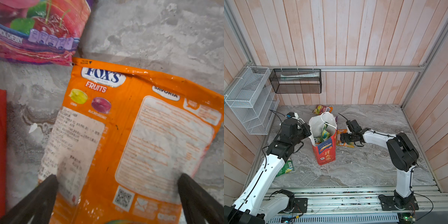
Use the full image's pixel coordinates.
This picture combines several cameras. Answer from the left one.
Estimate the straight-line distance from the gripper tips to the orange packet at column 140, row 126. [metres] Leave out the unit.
0.043
